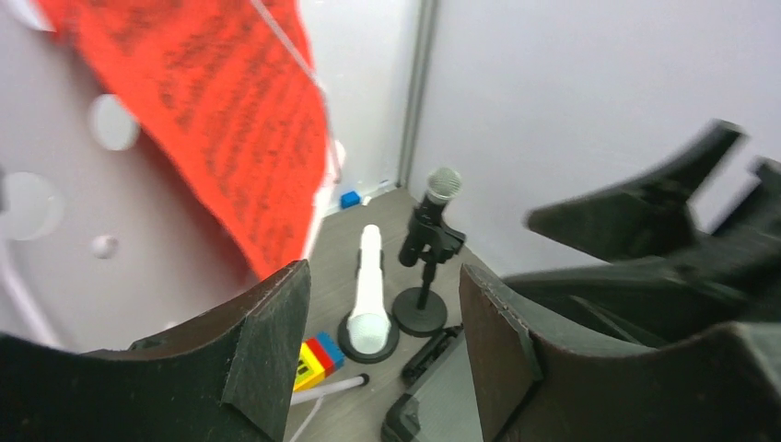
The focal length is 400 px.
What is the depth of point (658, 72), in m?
0.539
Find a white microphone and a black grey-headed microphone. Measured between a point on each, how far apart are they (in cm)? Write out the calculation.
White microphone: pixel (367, 321), depth ≈ 46.7 cm
Black grey-headed microphone: pixel (443, 189), depth ≈ 57.3 cm
Difference in the image plane ≈ 19.4 cm
Depth difference = 57.3 - 46.7 = 10.6 cm
Total distance = √(difference in the image plane² + depth difference²) = √(19.4² + 10.6²) = 22.1 cm
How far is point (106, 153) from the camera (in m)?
0.144
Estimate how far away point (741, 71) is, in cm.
47.2
